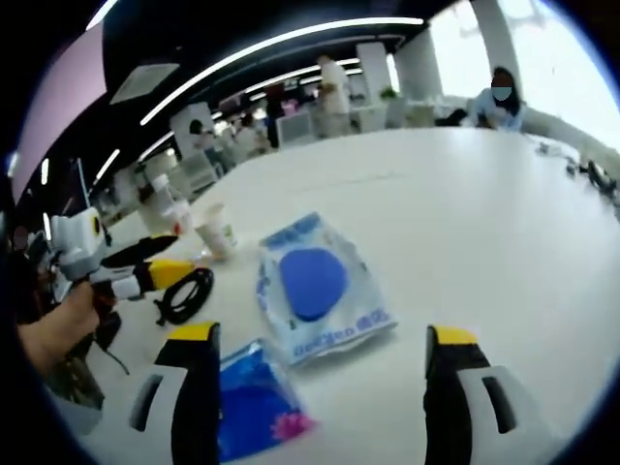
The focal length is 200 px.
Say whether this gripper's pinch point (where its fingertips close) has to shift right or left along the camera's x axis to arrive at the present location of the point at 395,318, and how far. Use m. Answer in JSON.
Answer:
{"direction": "right", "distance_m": 0.063}

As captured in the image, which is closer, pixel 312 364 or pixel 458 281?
pixel 312 364

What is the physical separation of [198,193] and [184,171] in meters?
0.407

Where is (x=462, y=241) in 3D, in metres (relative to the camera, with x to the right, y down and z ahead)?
(0.193, 0.007, 0.229)

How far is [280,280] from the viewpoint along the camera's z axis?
25.3cm

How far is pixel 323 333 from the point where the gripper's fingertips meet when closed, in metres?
0.052

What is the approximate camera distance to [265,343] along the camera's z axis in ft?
0.598

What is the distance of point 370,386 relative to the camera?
0.439 ft

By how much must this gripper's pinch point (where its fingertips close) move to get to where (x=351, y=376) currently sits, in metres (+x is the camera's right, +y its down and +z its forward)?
(0.015, 0.065, 0.018)

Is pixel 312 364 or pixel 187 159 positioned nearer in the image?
pixel 312 364

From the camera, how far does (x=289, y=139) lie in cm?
213.1

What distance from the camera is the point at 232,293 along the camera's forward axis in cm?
26.1

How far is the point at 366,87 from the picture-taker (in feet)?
13.386

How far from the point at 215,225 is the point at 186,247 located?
206 millimetres

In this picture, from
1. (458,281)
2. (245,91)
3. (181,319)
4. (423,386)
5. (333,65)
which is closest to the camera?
(423,386)

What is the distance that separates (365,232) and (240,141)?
2864mm

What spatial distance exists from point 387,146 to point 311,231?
50.6 cm

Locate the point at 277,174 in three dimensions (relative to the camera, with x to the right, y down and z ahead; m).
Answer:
(-0.139, -0.202, 0.642)

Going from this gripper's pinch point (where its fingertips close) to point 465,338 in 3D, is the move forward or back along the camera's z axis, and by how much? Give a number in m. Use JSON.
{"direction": "back", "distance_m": 0.056}

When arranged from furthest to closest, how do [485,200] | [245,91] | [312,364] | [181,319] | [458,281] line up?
[245,91], [485,200], [181,319], [458,281], [312,364]

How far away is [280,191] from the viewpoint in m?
0.517

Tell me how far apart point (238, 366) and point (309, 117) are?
2492 mm

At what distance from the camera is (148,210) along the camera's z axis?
11.241 ft

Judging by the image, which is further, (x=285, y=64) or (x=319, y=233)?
(x=285, y=64)

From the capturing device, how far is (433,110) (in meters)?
2.095

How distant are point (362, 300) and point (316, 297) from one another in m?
0.050

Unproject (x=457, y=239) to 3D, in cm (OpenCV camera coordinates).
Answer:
(18.8, 0.4, 23.5)
